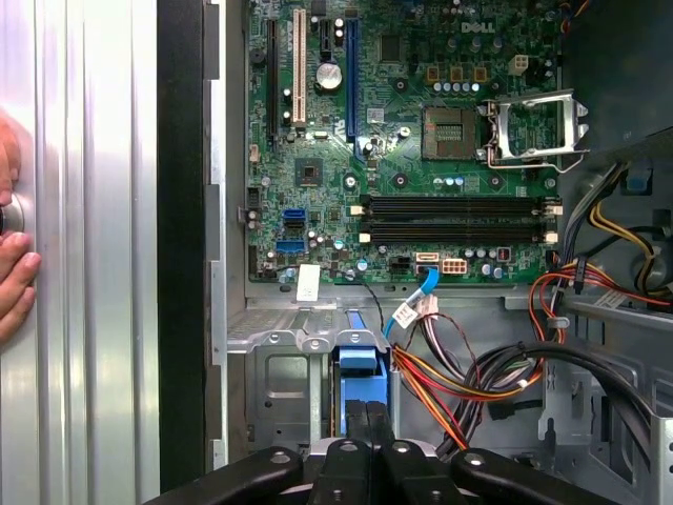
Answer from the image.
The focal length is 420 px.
quick check: the spot at 224,100 or the spot at 388,91 closer to cam? Answer in JSON.
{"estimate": "spot at 224,100"}
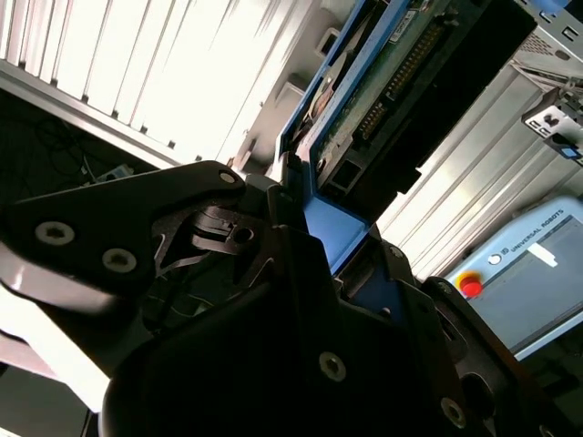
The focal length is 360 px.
quick check: the spot at 254,202 or the spot at 337,141 closer to cam? Answer in JSON.
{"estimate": "spot at 254,202"}
